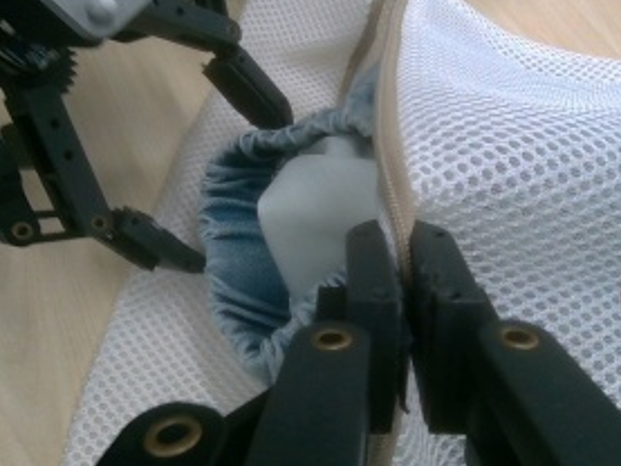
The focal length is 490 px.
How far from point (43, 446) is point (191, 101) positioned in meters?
0.169

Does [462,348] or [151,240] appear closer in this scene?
[462,348]

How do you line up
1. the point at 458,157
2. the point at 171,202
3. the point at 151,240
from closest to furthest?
the point at 458,157 → the point at 151,240 → the point at 171,202

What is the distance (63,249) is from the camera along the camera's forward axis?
0.221 m

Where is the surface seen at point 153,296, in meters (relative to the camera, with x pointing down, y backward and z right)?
(0.027, -0.209, -0.065)

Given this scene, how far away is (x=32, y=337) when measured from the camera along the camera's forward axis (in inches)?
8.10

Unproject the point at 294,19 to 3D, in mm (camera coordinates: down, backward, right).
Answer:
(-101, -228, -7)

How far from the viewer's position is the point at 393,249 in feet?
0.348

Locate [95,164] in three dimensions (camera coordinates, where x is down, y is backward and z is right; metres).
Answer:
(-0.033, -0.238, -0.101)

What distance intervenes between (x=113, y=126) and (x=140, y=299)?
3.66 inches

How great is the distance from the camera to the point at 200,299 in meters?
0.204

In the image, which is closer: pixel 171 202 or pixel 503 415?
pixel 503 415

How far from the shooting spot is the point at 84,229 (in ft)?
0.549

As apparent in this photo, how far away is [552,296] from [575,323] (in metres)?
0.011

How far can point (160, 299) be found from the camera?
207 mm

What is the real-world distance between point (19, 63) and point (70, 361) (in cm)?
11.6

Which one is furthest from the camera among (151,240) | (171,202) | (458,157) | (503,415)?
(171,202)

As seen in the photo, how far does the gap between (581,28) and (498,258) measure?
0.298 meters

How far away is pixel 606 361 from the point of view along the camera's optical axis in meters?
0.135

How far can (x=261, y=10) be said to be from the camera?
0.772ft

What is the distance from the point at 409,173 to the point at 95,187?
0.107m

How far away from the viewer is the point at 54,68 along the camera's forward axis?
15.5cm
